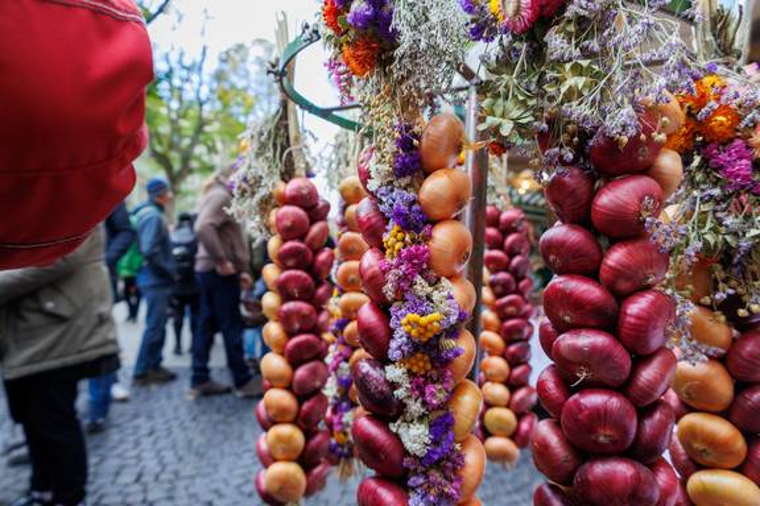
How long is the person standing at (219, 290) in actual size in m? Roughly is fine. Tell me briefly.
Approximately 1.7 m.
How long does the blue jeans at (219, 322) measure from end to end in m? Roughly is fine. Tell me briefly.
Around 0.9 m, longest side.
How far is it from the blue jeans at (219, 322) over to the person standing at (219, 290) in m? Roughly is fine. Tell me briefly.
~0.3 m
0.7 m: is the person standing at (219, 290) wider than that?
no
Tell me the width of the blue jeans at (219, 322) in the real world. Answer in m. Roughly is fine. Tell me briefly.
Somewhere near 0.3 m.
